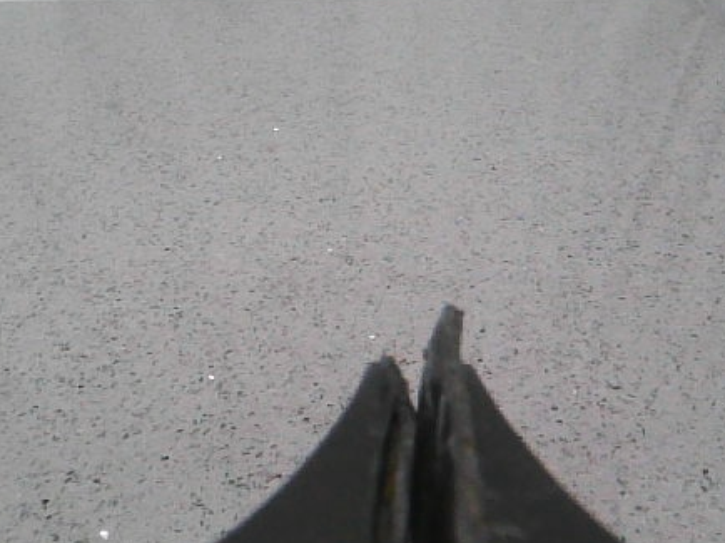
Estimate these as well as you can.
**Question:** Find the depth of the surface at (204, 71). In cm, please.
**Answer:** 63.6 cm

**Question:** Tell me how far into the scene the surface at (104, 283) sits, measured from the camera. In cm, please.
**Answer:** 41.9 cm

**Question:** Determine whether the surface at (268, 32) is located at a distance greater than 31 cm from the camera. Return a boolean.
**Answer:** true

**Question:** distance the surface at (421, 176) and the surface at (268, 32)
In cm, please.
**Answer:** 27.8 cm

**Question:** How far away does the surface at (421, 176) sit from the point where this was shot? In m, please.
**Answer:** 0.491 m

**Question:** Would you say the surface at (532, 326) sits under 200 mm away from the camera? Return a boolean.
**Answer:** false

